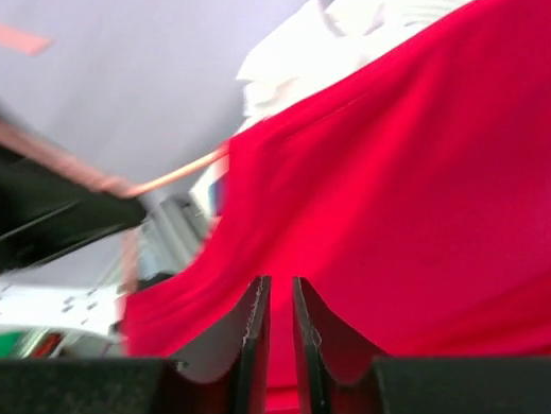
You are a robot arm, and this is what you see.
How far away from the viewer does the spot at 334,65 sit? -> 41.4 cm.
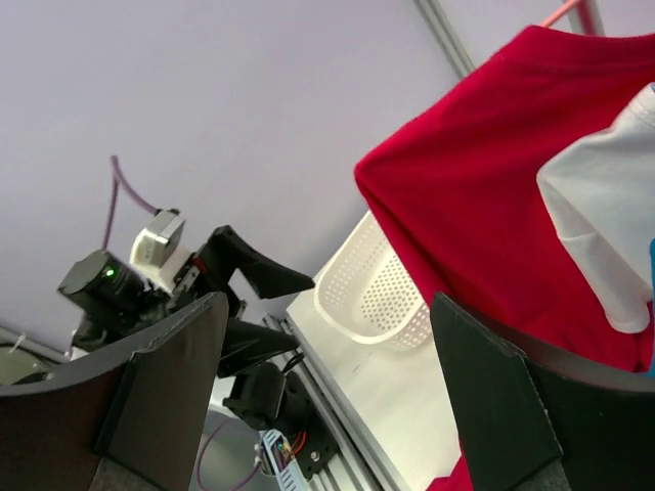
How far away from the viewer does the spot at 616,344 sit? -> 39.3 cm.
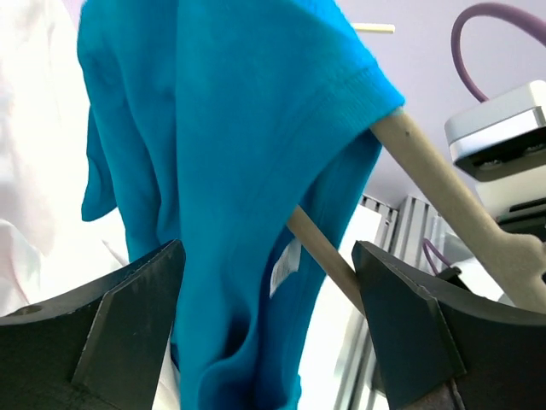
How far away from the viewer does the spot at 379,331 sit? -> 11.7 cm.
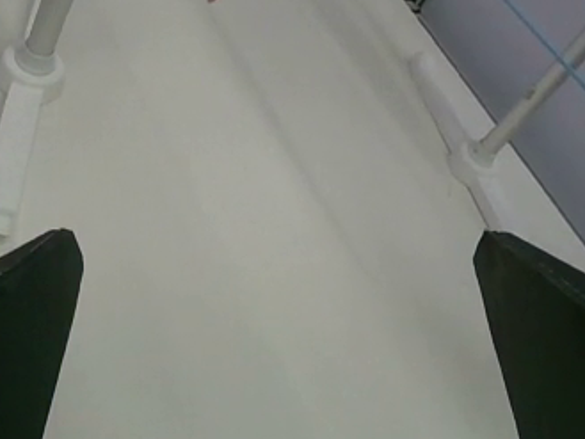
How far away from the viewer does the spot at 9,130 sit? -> 56.8 cm.
